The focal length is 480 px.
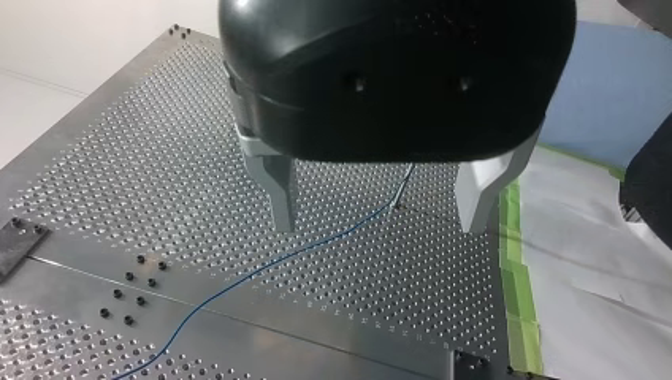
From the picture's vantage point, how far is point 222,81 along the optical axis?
103.2 cm

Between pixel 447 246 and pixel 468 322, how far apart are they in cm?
15.1

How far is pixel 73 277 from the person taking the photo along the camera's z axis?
0.616 metres

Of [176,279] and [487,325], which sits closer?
[176,279]

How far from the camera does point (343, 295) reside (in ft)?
2.295

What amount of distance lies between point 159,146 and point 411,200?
45.9 centimetres

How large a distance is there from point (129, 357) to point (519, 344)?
0.531m

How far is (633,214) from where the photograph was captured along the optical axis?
1076 millimetres

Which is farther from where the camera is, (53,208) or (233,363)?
(53,208)

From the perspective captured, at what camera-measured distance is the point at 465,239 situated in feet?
2.799

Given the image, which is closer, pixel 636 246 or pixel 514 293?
pixel 514 293

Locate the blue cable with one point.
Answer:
[260,269]

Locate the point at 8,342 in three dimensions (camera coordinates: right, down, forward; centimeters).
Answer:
(-37.2, 15.4, 53.7)

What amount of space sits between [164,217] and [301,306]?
0.820 feet

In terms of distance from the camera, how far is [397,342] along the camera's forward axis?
0.663 meters

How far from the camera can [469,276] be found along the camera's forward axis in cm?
79.0

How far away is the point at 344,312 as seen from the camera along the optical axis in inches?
26.71

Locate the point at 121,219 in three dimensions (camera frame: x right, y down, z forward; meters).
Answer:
(-0.320, 0.021, 0.702)
